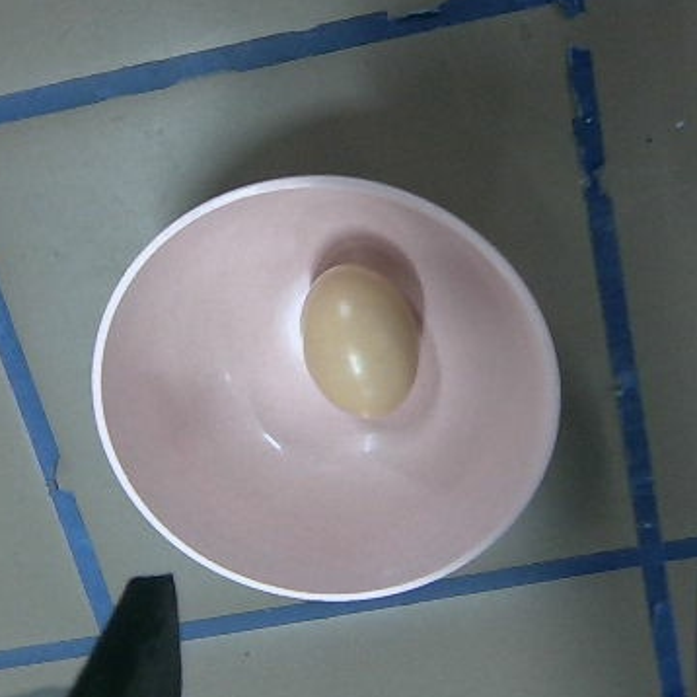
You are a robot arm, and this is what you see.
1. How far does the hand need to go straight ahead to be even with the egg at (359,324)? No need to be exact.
Close to 16cm.
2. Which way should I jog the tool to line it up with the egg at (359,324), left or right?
From what I can see, left.
